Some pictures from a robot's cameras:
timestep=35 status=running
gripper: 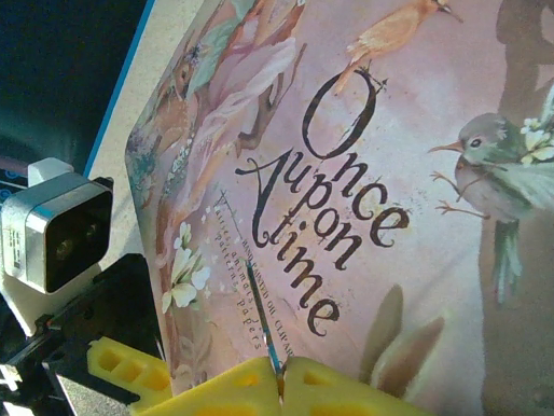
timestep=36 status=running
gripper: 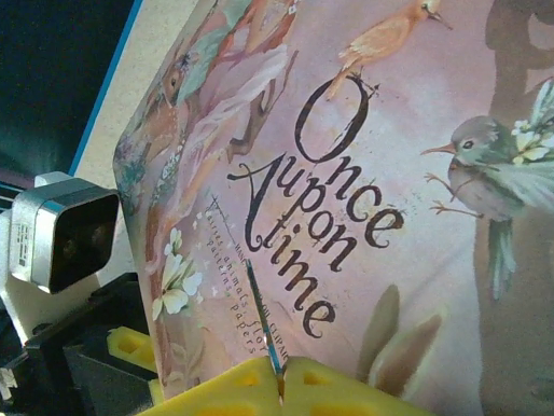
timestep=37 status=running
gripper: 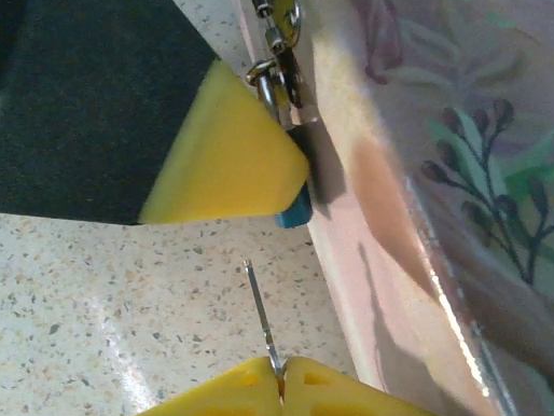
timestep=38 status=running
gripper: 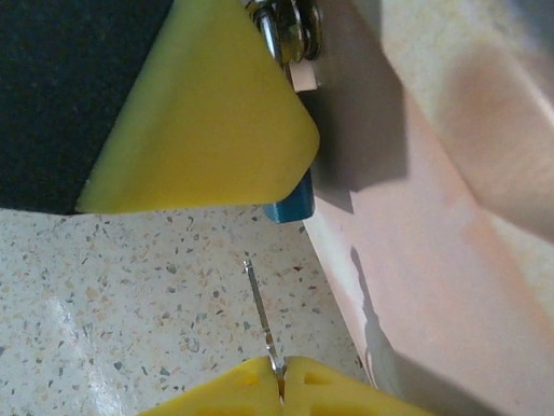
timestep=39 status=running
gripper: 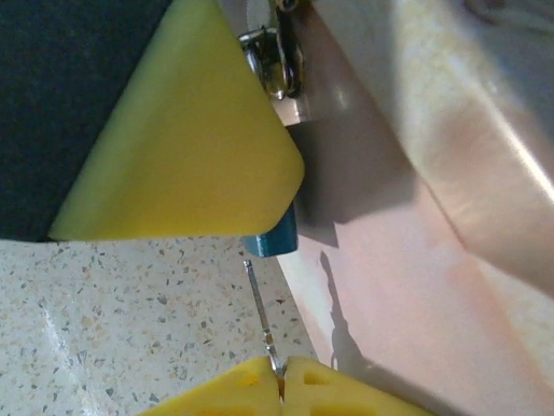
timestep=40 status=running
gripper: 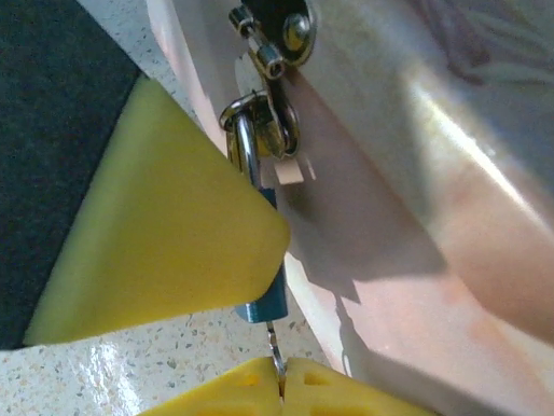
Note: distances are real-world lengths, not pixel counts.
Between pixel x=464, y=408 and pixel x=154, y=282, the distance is 2.0 inches.
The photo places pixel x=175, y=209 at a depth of 2.0 inches.
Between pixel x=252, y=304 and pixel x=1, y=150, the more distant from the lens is pixel x=252, y=304.
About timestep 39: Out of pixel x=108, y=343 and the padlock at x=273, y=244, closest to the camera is the padlock at x=273, y=244.
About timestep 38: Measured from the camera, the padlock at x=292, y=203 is 3.3 inches away.
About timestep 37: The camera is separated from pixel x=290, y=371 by 3.2 inches.
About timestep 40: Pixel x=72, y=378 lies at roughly 7.0 inches from the camera.
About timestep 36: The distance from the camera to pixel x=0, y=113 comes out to 24.4 inches.
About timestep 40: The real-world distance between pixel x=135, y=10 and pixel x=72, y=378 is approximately 8.7 inches.
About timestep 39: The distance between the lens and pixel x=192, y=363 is 6.4 inches.
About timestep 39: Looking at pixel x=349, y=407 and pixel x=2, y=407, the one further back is pixel x=2, y=407.
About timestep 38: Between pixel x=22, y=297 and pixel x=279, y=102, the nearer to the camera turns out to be pixel x=279, y=102.
